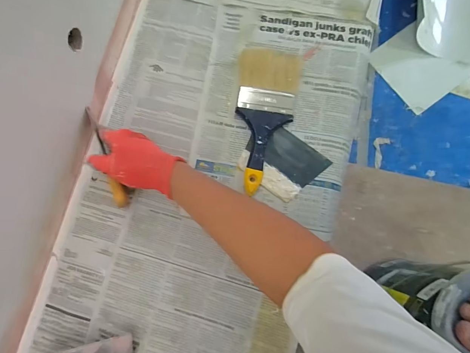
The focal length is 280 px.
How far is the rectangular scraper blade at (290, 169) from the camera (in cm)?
46.9
